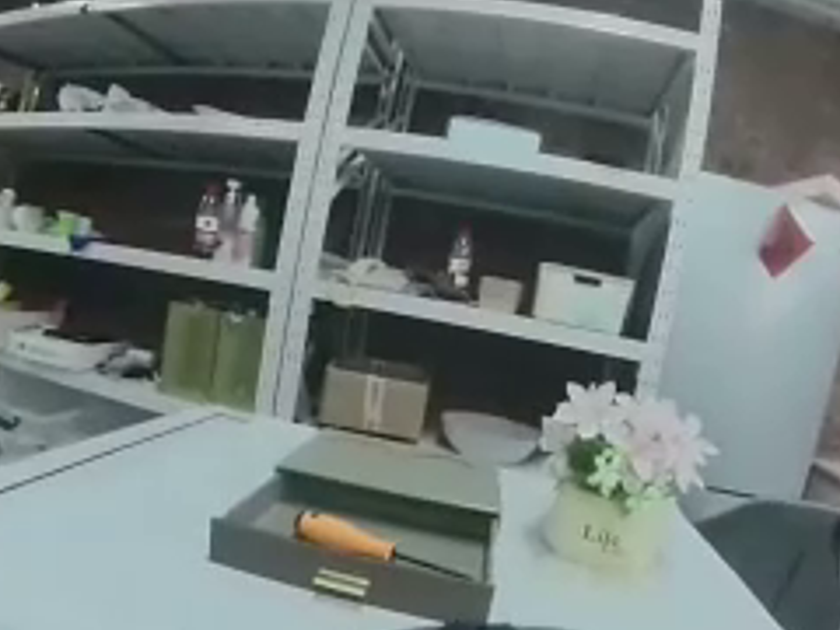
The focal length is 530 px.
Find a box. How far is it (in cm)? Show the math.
Position in the image: (362, 397)
Endpoints: (322, 388), (426, 406)
Size in pixels = sqrt((426 - 322)^2 + (406 - 388)^2) = 106 px
True size: about 28.5 cm
Distance = focal length * true size / size in pixels = 530 * 28.5 / 106 = 142.5 cm
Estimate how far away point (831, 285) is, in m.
1.270
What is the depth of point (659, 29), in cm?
120.7
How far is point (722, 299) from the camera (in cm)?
132.6
